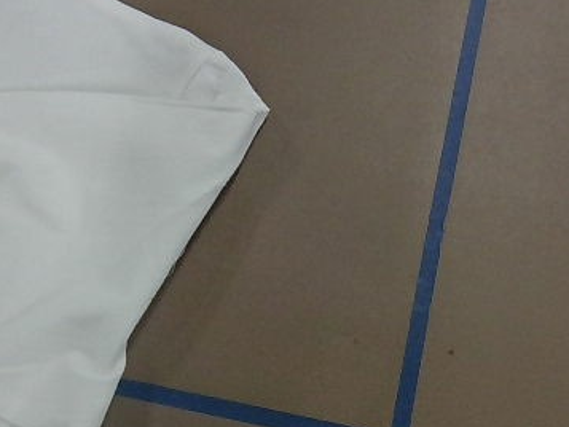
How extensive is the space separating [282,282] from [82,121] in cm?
16.0

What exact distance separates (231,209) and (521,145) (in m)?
0.180

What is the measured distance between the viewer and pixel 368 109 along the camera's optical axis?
45.8 cm

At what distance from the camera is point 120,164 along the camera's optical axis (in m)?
0.452

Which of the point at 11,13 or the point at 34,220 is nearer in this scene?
the point at 34,220

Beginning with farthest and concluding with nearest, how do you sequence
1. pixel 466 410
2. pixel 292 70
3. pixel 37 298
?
pixel 292 70
pixel 37 298
pixel 466 410

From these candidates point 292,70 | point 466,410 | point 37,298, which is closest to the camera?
point 466,410

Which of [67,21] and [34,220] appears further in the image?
[67,21]

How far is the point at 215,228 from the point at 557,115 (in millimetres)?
219

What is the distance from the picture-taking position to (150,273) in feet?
1.348

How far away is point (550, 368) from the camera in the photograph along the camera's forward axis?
16.02 inches

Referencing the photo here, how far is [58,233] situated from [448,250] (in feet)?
0.757

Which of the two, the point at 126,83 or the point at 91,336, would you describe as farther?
the point at 126,83

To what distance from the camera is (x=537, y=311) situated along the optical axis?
0.417 metres

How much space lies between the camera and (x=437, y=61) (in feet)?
1.527

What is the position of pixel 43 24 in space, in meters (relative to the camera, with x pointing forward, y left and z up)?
(0.482, 0.153, 0.120)

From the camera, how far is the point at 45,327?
0.421m

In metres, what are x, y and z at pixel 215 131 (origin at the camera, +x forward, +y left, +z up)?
(0.447, 0.041, 0.049)

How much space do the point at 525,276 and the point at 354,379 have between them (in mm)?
116

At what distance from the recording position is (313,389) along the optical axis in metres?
0.409

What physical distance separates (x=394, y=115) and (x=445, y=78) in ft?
0.133

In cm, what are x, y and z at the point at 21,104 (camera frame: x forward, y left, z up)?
(46.5, 16.2, 6.7)

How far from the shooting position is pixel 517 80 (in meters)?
0.460
